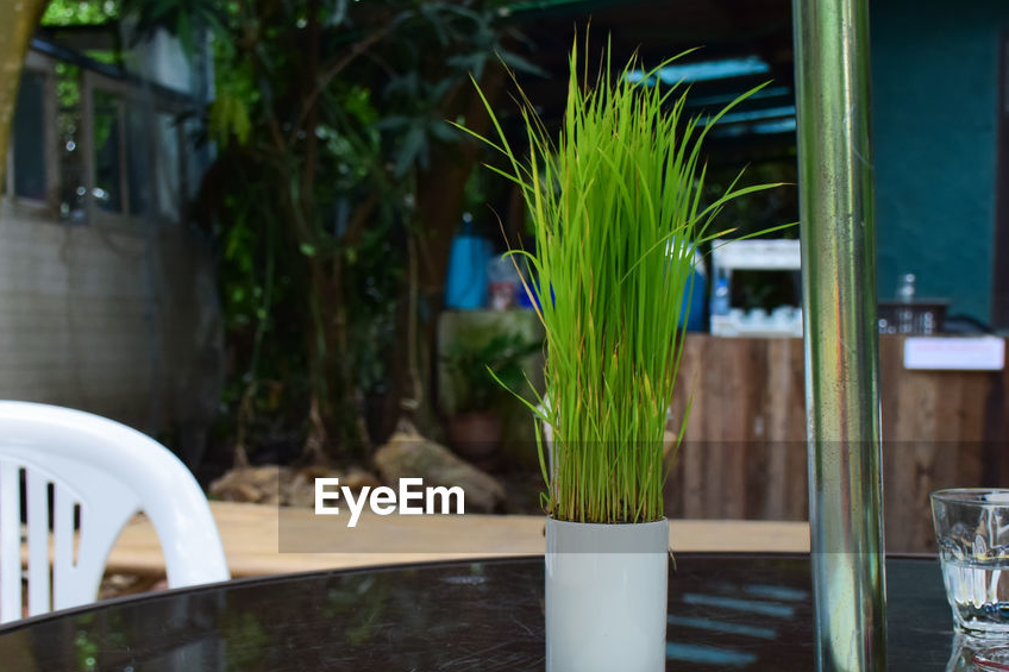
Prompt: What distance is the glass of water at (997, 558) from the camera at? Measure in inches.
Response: The camera is separated from the glass of water at (997, 558) by 38 inches.

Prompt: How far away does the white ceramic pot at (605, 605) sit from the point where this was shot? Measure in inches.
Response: The range from the camera to the white ceramic pot at (605, 605) is 35 inches.

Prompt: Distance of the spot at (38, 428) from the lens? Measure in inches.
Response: The z-distance from the camera to the spot at (38, 428) is 53 inches.

